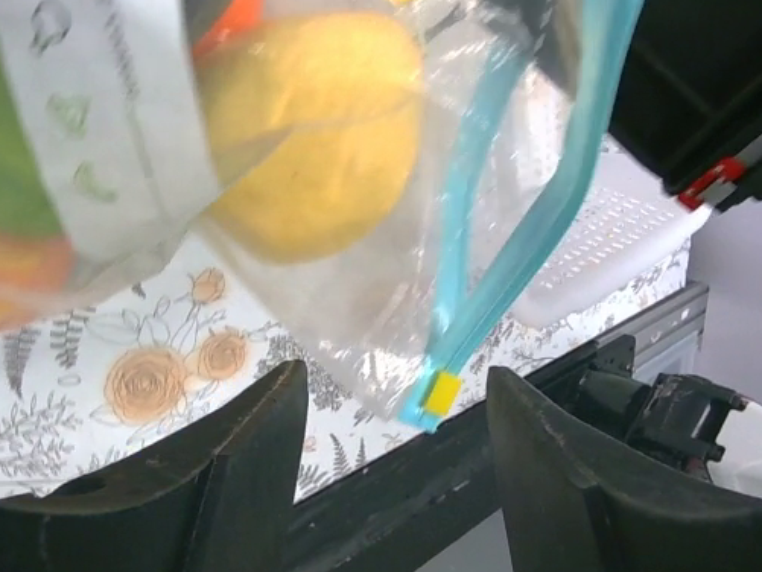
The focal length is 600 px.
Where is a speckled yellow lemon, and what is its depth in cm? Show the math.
Location: (312, 101)
Edge pixels: (305, 18), (328, 254)
Size in pixels = sqrt((328 - 305)^2 + (254 - 18)^2) = 237 px
True size ≈ 6.7 cm
Distance = focal length * true size / size in pixels = 600 * 6.7 / 237 = 17.0 cm
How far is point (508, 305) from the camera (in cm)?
18.4
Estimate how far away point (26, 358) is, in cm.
25.6
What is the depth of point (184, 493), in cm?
7.1
